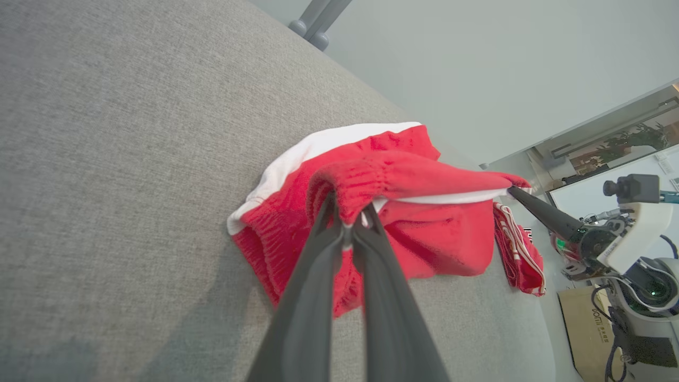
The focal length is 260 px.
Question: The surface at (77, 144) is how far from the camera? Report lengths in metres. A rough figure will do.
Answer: approx. 0.12 m

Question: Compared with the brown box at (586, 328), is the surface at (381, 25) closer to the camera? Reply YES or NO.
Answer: YES

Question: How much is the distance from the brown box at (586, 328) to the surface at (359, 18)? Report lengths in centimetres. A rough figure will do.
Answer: approx. 261 cm

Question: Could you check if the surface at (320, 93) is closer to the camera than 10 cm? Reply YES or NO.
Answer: NO

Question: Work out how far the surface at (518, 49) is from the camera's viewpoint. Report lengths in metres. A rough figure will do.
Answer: approx. 0.68 m

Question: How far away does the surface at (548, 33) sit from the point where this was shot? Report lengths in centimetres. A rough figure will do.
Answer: approx. 64 cm

